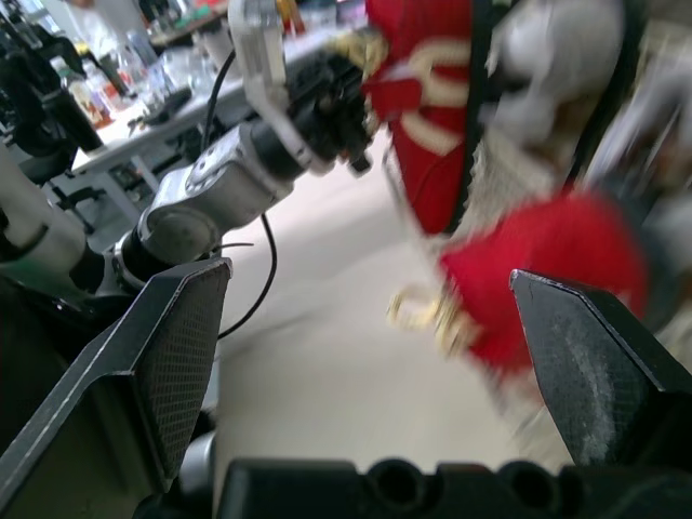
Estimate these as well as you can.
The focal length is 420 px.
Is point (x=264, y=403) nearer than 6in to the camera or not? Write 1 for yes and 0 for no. 0
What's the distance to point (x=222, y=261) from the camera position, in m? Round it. 0.10m
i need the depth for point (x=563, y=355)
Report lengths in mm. 81mm
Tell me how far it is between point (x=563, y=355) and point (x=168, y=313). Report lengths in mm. 74mm
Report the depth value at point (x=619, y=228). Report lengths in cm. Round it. 13cm
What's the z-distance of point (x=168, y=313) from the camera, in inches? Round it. 3in
